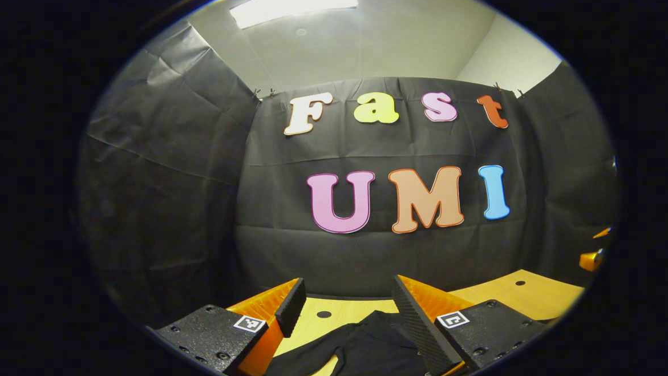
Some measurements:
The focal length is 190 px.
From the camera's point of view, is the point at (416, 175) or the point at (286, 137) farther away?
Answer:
the point at (286, 137)
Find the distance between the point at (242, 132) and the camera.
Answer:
36.8 in
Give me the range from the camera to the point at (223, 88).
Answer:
26.8 in
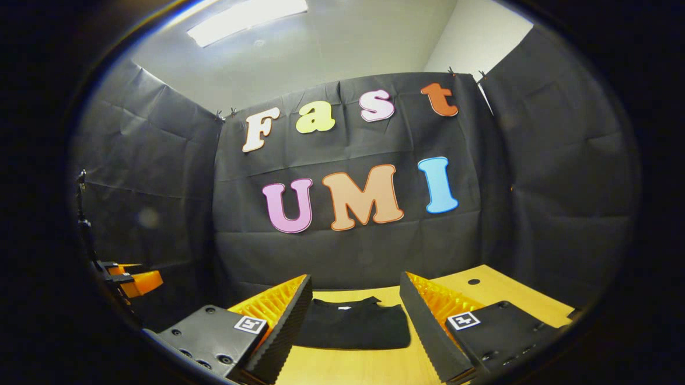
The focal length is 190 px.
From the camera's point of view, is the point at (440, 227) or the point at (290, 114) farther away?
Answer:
the point at (290, 114)
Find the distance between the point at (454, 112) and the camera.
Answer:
35.1 in
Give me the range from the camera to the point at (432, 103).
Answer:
36.3 in
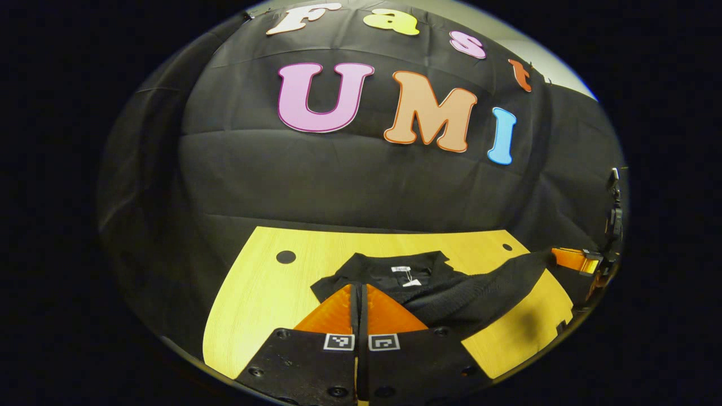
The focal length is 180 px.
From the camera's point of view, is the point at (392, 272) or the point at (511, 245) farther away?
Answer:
the point at (511, 245)
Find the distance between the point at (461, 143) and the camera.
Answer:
20.6 in
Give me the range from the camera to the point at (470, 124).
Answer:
19.4 in
